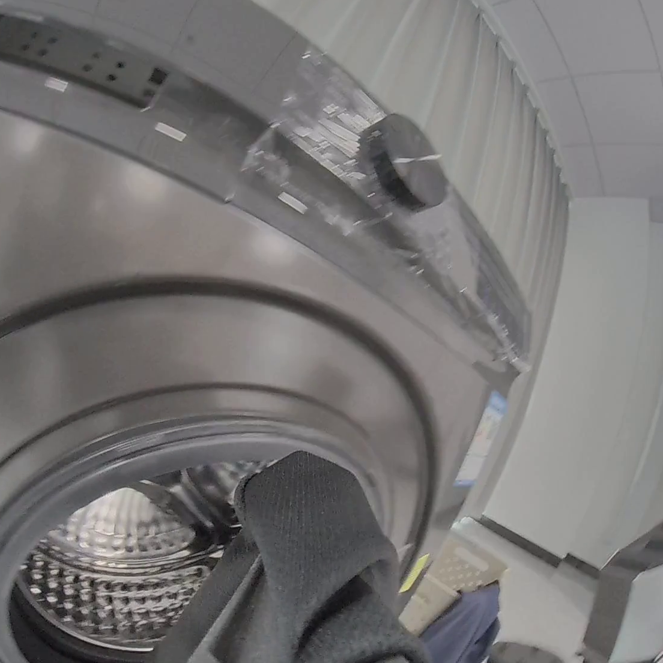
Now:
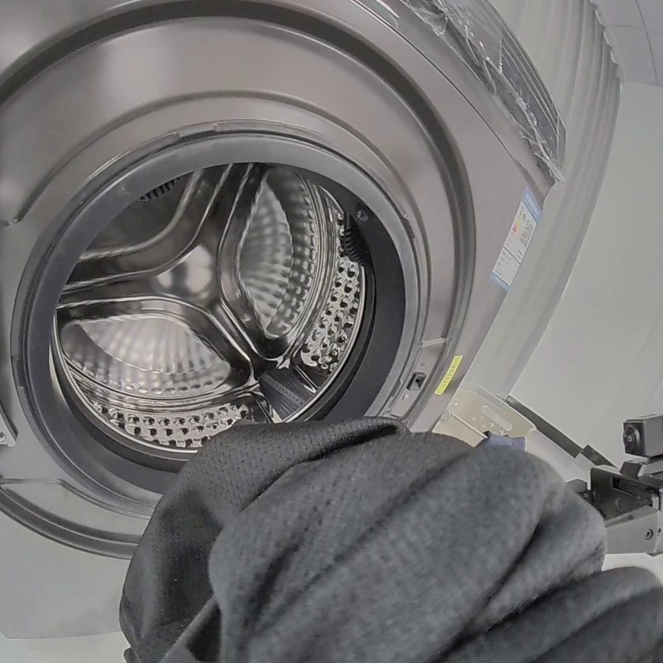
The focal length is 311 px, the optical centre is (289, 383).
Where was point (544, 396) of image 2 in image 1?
[518, 515]
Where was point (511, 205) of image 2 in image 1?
[476, 415]
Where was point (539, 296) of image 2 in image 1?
[504, 419]
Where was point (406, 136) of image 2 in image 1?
[374, 392]
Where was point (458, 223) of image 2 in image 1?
[423, 453]
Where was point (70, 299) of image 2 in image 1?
hidden
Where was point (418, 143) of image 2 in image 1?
[386, 396]
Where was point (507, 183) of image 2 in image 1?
[474, 398]
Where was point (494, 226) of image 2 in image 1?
[459, 441]
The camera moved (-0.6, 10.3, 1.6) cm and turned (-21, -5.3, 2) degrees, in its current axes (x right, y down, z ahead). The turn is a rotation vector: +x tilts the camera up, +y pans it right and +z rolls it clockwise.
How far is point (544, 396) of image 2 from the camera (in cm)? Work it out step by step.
Same point in image 1: (518, 515)
Lens distortion: too large to triangulate
Depth ≈ 182.0 cm
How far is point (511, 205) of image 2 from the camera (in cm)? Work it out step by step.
Same point in image 1: (476, 415)
Lens distortion: too large to triangulate
Depth ≈ 24.6 cm
